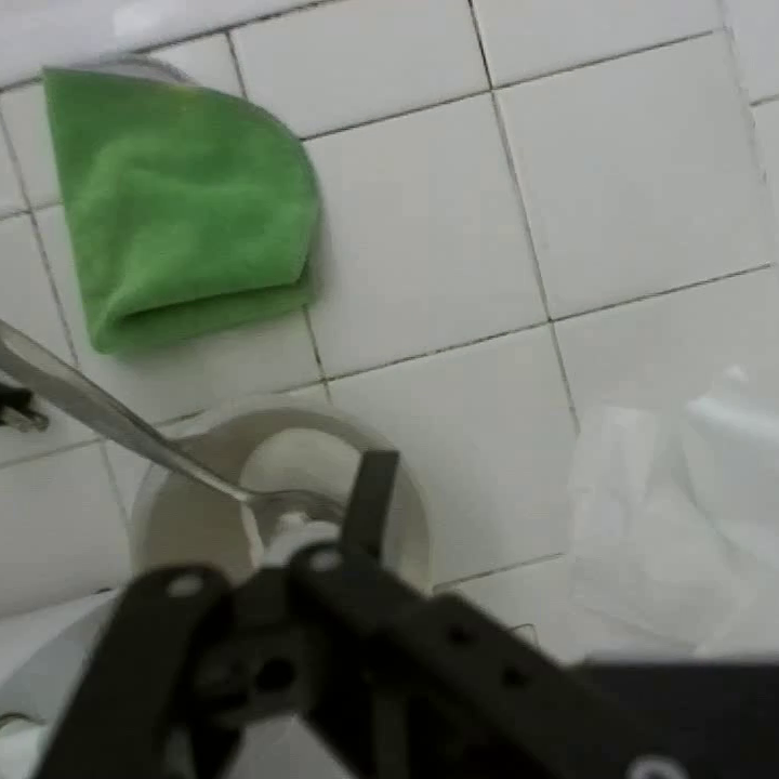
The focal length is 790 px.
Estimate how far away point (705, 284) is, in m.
0.377
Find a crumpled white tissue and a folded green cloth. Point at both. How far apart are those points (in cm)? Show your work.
Crumpled white tissue: pixel (690, 519), depth: about 34.3 cm
Folded green cloth: pixel (187, 206), depth: about 35.0 cm
Difference in the image plane: about 25.9 cm
Depth difference = 35.0 - 34.3 = 0.7 cm
Total distance = sqrt(difference in the image plane^2 + depth difference^2) = sqrt(25.9^2 + 0.7^2) = 25.9 cm
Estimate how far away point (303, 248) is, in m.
0.350
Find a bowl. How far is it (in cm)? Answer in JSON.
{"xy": [166, 530], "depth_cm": 33.8}
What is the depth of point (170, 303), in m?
0.343
